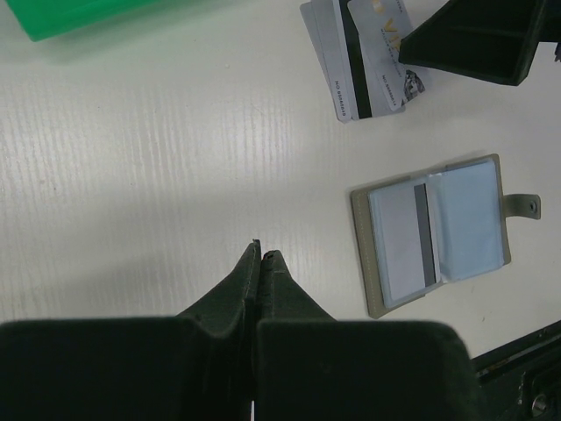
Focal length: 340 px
Which has the larger distance to the camera, the spot at pixel 408,72 or the spot at pixel 82,236?
spot at pixel 408,72

Find the depth of the spot at pixel 310,215. [centimeters] Just the number.
24.3

quick check: the spot at pixel 521,60 or the spot at pixel 366,82 closer to cam?
spot at pixel 521,60

Checking: how far is the spot at pixel 166,139 from my camera right now in centimeters? Just the number.
20.0

Tell me the distance from the viewpoint to the spot at pixel 240,32. [centimeters] Just the number.
21.5

